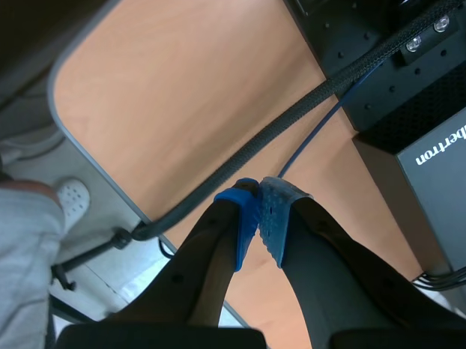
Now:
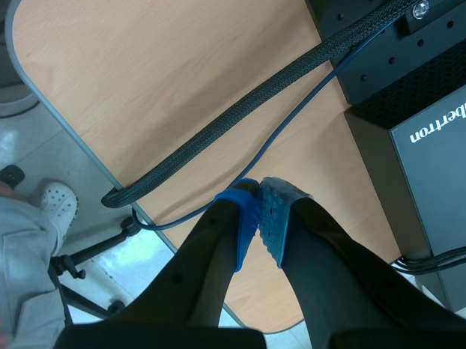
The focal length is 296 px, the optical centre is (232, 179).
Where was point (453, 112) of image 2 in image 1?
[454, 134]
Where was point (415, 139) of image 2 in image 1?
[421, 162]
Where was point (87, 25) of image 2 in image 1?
[116, 80]
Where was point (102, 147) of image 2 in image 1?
[131, 185]
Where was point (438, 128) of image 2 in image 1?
[442, 150]
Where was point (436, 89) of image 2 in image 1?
[436, 114]
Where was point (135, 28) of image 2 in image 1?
[157, 80]
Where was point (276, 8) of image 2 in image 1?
[281, 52]
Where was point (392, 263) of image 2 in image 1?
[415, 280]
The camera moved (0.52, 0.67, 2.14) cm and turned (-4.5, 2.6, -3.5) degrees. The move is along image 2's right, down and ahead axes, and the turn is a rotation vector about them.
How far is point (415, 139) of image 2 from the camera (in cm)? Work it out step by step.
In image 1: (421, 162)
Lens distortion: small
With the camera's turn undone = (421, 162) rotated by (4.5, -2.6, 3.5) degrees = (405, 150)
Shift in y = 150 - 139 = 11 px
Pixels from centre = 150 - 179 = -29 px
Depth = (focal length · move down - pixels from centre · move ahead) / shift = (296 · 0.67 - (-29) · 2.14) / 11 = (198.32 - (-62.06)) / 11 = 260.38 / 11 = 23.7 cm
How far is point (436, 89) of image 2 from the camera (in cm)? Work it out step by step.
In image 1: (436, 114)
Lens distortion: small
With the camera's turn undone = (436, 114) rotated by (4.5, -2.6, 3.5) degrees = (425, 104)
Shift in y = 104 - 89 = 15 px
Pixels from centre = 104 - 179 = -75 px
Depth = (focal length · move down - pixels from centre · move ahead) / shift = (296 · 0.67 - (-75) · 2.14) / 15 = (198.32 - (-160.5)) / 15 = 358.82 / 15 = 23.9 cm
